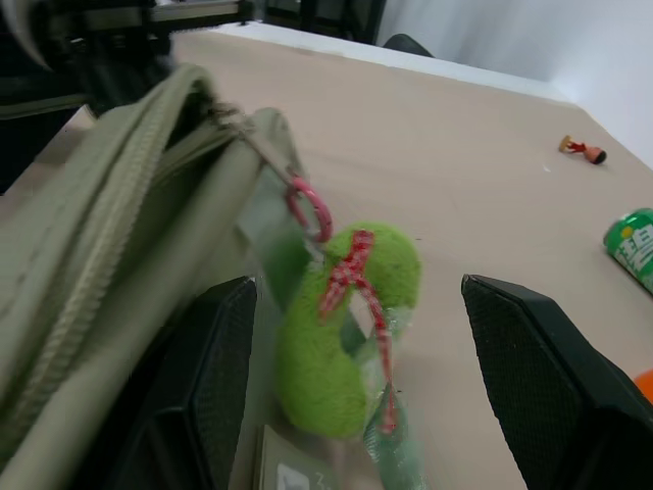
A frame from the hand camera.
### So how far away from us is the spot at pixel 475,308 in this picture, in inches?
4

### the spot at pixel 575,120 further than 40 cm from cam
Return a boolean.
True

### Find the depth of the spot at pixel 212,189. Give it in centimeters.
10

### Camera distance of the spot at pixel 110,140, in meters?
0.07

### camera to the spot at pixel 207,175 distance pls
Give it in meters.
0.10

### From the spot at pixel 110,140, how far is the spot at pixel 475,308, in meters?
0.08

